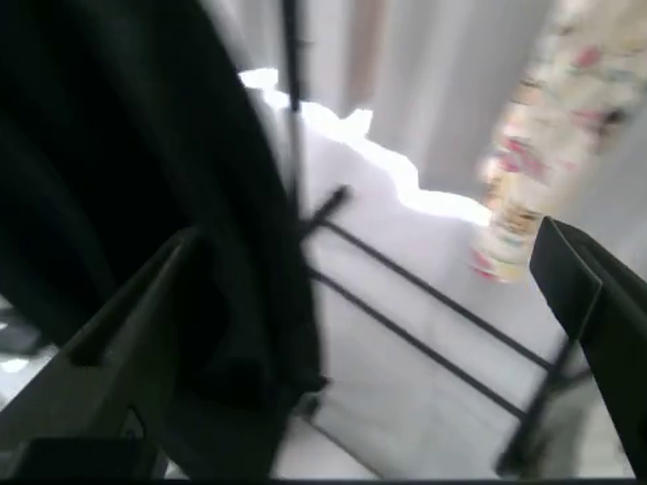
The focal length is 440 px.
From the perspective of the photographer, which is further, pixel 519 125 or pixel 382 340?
pixel 382 340

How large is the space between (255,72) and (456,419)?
123.5 cm

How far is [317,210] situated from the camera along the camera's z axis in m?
1.256

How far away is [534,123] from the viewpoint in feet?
1.687

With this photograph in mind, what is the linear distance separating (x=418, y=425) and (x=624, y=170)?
72.0 cm

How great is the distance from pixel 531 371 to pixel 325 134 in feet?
2.958

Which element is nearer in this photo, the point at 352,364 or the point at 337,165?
the point at 352,364

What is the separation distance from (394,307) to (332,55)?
73.9 cm

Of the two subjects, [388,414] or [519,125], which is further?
[388,414]

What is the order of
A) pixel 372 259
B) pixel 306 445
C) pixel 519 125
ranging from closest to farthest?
pixel 519 125 < pixel 306 445 < pixel 372 259

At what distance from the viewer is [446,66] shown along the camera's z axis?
3.406 ft

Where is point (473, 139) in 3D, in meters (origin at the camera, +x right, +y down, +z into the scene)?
(0.393, -0.270, 1.124)

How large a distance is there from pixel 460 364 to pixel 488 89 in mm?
663

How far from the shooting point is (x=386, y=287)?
1.158 meters

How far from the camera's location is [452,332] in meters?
1.101

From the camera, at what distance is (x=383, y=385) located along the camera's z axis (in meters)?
1.031

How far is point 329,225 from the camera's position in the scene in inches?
49.04

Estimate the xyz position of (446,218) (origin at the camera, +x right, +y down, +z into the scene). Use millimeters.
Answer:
(355, -68, 1245)

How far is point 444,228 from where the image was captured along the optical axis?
4.043 ft

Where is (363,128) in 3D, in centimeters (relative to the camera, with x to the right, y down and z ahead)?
(12.7, -36.2, 138.3)

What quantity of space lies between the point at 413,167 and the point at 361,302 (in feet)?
1.501

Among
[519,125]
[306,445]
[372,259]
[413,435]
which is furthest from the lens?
[372,259]

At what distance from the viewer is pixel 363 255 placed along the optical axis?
1.202m
